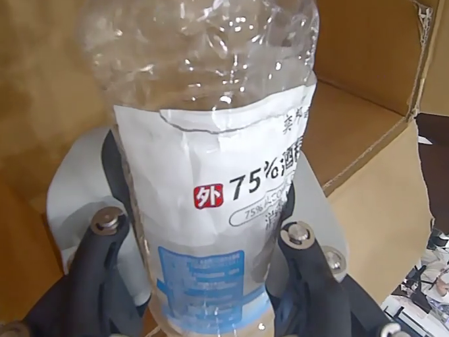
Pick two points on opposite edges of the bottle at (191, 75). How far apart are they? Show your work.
Actual span ≈ 5.5 cm
Endpoints: (91, 69), (315, 83)
Apparent span = √((315 - 91)² + (83 - 69)²) = 224 px
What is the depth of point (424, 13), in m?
0.188
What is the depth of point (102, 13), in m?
0.069
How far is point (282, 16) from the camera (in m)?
0.069
